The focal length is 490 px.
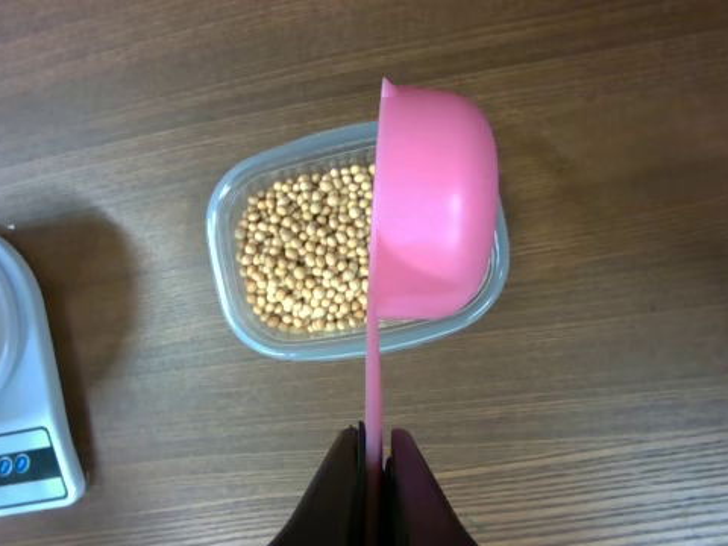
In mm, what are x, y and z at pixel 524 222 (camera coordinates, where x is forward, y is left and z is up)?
(322, -106, 34)

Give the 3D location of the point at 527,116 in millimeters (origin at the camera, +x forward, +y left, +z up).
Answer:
(321, -108, 104)

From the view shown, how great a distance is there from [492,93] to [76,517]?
0.43 meters

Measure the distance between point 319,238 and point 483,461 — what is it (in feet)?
0.61

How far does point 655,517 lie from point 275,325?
0.27 metres

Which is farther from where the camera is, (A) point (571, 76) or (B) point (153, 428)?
(B) point (153, 428)

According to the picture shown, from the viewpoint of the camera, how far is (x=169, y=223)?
357mm

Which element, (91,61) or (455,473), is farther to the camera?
(91,61)

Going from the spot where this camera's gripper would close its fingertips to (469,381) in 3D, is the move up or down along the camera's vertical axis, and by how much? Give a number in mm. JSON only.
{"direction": "down", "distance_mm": 38}

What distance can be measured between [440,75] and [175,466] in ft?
1.09

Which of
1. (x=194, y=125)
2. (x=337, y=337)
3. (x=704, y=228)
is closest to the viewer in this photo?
(x=337, y=337)

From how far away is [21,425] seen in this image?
0.35 m

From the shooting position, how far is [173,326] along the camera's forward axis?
35.7 cm

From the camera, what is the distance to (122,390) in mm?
363

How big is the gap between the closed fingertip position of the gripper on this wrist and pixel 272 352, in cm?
18.3

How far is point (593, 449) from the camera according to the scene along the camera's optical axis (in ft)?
1.04

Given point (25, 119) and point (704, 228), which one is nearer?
point (704, 228)

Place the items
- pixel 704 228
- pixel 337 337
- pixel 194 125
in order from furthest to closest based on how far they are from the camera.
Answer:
pixel 194 125 > pixel 704 228 > pixel 337 337

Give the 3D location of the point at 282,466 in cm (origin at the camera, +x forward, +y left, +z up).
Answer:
(34.6, 5.7, -13.6)

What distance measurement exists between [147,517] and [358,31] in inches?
14.94

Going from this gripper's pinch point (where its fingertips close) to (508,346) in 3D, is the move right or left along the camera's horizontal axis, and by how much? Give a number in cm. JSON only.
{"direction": "right", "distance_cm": 9.4}

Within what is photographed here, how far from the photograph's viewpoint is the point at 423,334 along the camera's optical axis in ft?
0.87

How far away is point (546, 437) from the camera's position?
1.053 feet

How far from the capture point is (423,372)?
1.089ft

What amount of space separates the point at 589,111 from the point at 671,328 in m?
0.15

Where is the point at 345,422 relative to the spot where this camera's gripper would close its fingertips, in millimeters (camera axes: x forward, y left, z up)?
(245, 15, -68)

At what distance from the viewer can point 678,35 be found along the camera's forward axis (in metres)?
0.31
